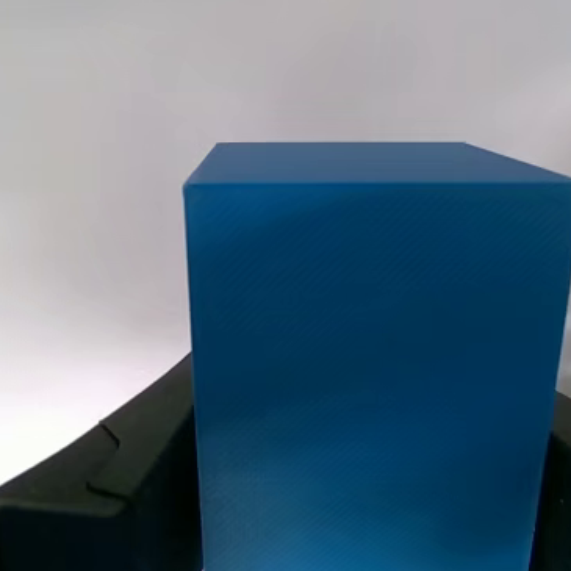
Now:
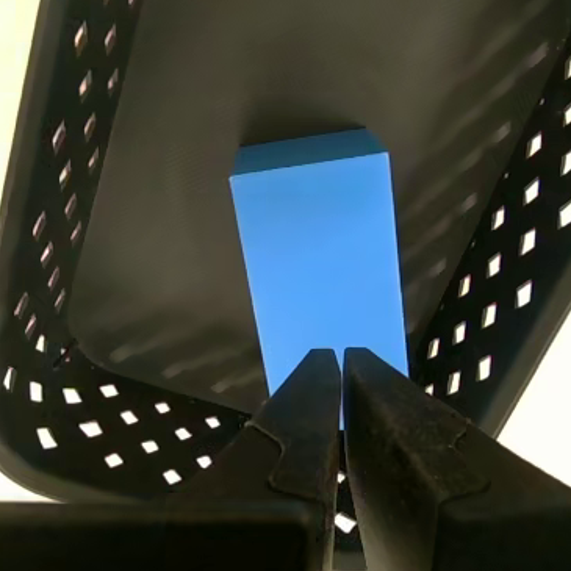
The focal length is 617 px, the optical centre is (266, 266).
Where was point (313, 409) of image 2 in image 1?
on the gripper
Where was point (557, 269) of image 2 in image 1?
out of view
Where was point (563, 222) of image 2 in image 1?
out of view
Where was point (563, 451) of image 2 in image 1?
out of view
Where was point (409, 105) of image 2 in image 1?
out of view
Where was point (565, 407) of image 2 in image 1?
out of view
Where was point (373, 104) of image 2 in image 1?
out of view
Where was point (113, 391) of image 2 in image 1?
out of view
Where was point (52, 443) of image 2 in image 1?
out of view
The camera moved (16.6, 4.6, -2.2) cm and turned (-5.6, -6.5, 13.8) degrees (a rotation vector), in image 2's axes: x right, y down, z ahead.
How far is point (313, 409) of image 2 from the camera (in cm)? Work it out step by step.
Match in image 1: it moves with the camera, so can't triangulate
Estimated depth ≈ 7.7 cm
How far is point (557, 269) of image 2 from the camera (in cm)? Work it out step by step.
Match in image 1: out of view, so can't triangulate
Estimated depth ≈ 15.3 cm
